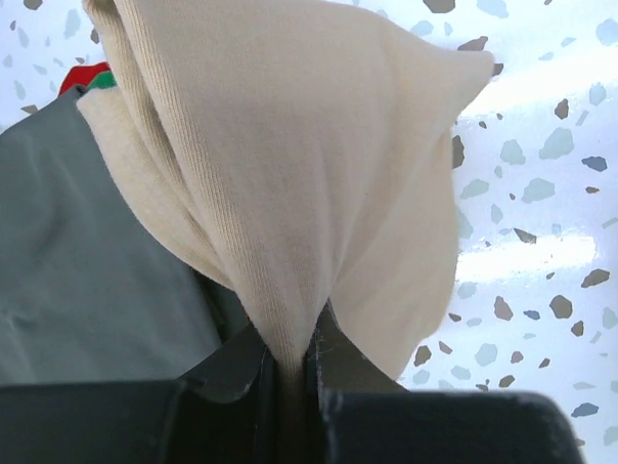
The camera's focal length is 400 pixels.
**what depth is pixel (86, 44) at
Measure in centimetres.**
About 33.7 cm from the camera.

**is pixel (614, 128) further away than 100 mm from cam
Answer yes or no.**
Yes.

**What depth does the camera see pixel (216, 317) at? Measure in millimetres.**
241 mm.

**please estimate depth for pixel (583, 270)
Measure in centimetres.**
It's roughly 27.6 cm from the lens.

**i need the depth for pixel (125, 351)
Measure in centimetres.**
Approximately 25.4 cm.

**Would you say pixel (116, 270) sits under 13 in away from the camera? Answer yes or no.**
Yes.

